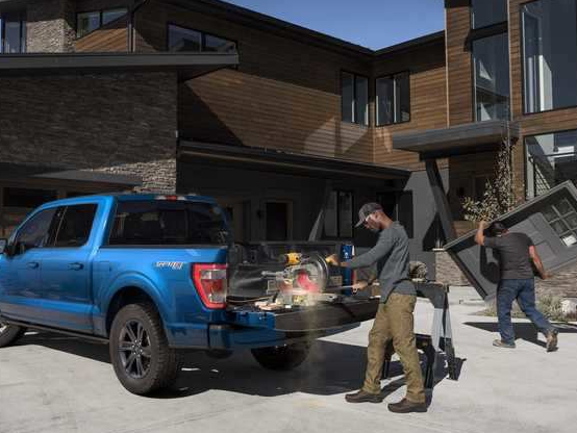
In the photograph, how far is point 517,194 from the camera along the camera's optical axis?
54.9 feet

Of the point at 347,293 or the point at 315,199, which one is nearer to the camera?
the point at 347,293

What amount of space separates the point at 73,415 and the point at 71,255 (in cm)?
207

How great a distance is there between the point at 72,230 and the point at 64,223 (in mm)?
221

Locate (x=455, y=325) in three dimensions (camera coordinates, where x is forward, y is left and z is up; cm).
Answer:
(1159, -297, -194)

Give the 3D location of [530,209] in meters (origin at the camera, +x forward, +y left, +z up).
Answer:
(10.88, -4.03, 0.11)

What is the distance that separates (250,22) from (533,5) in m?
7.71

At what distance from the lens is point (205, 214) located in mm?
7745

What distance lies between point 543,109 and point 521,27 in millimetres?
2275

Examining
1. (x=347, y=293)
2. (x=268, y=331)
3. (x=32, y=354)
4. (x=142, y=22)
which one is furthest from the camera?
(x=142, y=22)

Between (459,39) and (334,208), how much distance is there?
6.82 m

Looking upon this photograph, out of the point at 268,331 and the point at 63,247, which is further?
the point at 63,247

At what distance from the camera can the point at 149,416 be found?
217 inches

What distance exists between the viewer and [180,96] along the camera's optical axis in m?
16.9

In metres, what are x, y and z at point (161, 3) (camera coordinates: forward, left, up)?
(16.86, 3.30, 5.56)

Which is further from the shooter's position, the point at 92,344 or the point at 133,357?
the point at 92,344

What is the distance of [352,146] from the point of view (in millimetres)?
22190

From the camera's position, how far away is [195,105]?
56.5 ft

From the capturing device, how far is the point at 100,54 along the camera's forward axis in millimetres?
13001

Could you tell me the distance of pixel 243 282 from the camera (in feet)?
19.6

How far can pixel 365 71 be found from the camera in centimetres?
2307

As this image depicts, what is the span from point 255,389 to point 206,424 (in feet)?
4.47

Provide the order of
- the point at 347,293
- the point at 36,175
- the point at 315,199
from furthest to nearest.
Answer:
the point at 315,199 > the point at 36,175 > the point at 347,293
